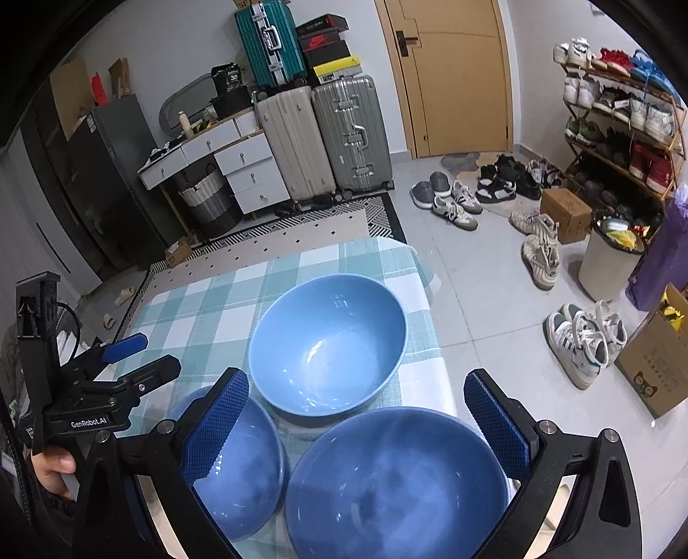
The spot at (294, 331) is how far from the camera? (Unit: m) approximately 0.302 meters
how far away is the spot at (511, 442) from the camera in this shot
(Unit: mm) approximately 63 millimeters
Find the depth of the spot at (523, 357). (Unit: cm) approximately 66.9 centimeters
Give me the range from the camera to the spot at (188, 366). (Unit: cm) approximately 36.5 centimeters
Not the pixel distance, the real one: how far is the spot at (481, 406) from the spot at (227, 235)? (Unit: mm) approximately 1824 millimeters
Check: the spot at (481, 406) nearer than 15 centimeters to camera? yes
